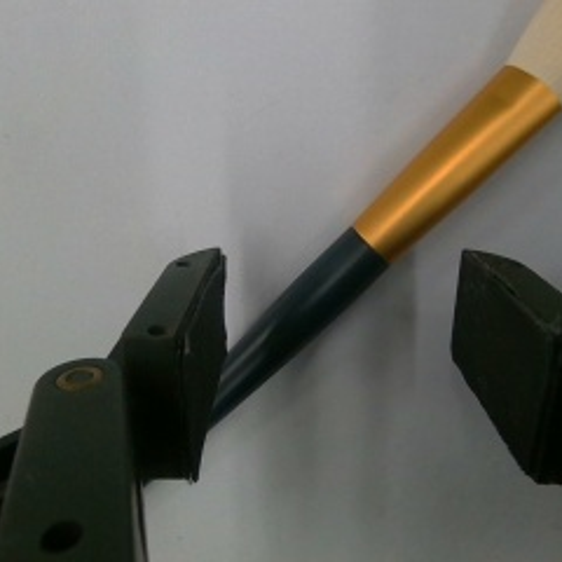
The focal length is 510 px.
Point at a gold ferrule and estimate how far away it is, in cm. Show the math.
Location: (516, 104)
Edge pixels: (373, 247), (540, 79)
Span in pixels = √((540 − 373)² + (247 − 79)²) = 237 px
Actual span ≈ 4.7 cm
Distance = focal length × actual span / span in pixels = 510 × 4.7 / 237 = 10.1 cm
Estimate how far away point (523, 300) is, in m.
0.077
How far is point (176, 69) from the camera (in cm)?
11.7
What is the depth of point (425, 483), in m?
0.132
